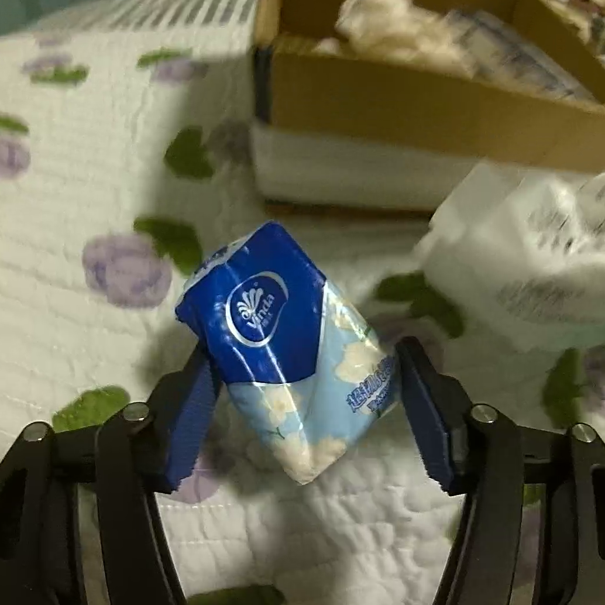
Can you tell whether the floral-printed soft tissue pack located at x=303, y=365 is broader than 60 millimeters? no
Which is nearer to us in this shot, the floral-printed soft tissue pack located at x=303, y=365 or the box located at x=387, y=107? the floral-printed soft tissue pack
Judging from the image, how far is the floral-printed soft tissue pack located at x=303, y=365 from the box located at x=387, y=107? 111 millimeters
